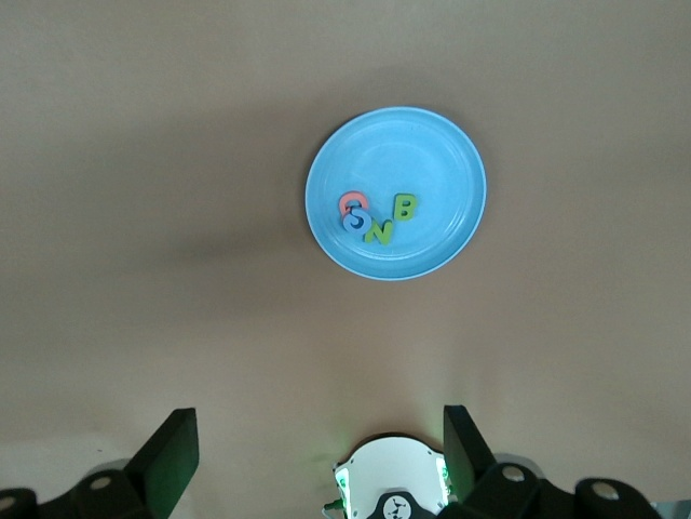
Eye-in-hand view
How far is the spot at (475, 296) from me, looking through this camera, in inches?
Roughly 21.4 inches.
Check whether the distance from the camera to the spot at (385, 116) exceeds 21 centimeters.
Yes.
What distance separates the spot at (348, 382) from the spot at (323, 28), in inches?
Estimated: 17.7 inches.
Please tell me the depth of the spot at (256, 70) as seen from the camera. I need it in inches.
16.4 inches.
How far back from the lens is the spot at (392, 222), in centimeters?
It's about 48.8 centimeters away.
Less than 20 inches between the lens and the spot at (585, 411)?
No.
